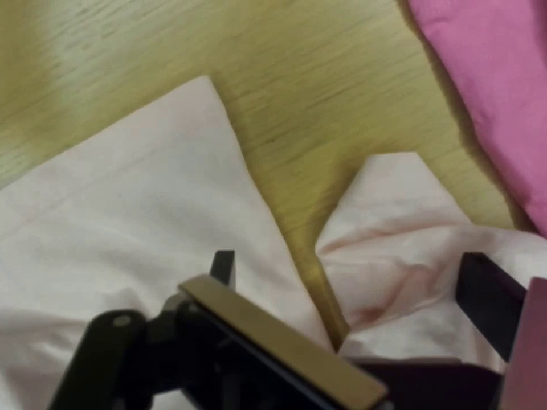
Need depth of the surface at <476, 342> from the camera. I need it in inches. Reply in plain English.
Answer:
The surface at <476, 342> sits 6.4 inches from the camera.
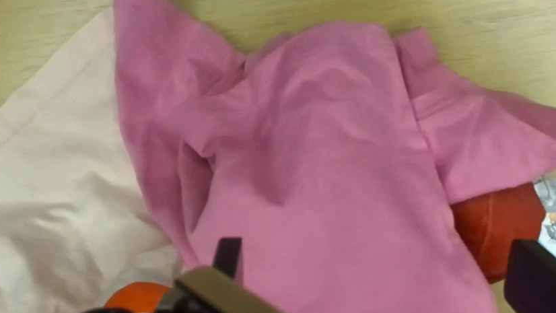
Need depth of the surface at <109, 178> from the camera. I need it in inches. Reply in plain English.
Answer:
The surface at <109, 178> sits 12.1 inches from the camera.
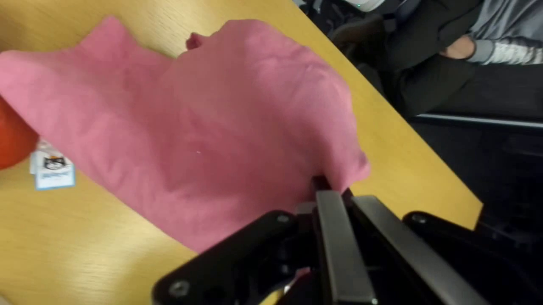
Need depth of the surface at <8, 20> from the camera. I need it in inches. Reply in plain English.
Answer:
The surface at <8, 20> sits 10.7 inches from the camera.
